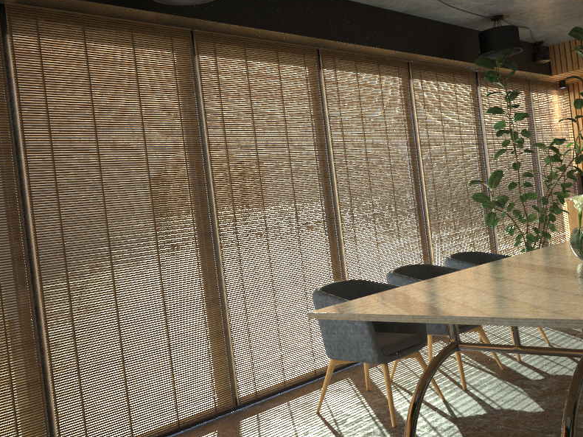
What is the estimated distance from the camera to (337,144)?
634cm

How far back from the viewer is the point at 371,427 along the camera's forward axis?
4449mm

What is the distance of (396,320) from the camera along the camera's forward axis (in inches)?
131

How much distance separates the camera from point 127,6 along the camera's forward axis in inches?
181

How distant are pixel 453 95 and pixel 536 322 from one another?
5518 millimetres

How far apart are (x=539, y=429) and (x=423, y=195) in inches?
144

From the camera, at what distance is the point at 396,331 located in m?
5.01

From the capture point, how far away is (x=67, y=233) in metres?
4.43

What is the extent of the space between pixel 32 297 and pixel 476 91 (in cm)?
605

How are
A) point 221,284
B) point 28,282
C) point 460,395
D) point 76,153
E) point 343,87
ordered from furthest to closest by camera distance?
1. point 343,87
2. point 221,284
3. point 460,395
4. point 76,153
5. point 28,282

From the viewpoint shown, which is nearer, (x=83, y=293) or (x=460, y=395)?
(x=83, y=293)

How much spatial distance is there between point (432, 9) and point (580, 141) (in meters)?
4.65

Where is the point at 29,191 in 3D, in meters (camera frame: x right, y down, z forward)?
(-1.68, -0.18, 4.28)

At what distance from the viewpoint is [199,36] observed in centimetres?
530

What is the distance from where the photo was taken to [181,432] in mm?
4890

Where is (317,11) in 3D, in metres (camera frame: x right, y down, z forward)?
(0.24, -1.89, 5.93)

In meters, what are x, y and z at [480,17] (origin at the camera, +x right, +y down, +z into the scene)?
(2.16, -2.30, 7.35)

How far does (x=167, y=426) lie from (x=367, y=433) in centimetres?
149

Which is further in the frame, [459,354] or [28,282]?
[459,354]

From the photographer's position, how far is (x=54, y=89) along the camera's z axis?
4.44 metres

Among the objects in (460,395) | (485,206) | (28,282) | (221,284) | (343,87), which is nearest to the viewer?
(28,282)

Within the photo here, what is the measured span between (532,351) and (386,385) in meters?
1.21

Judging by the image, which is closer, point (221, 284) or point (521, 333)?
point (221, 284)
